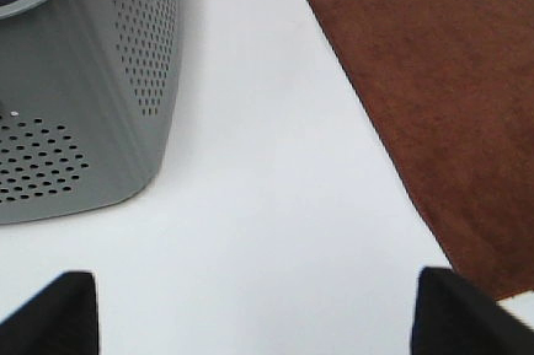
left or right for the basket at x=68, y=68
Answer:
left
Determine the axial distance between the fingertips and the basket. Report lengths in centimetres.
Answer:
approximately 24.4 cm
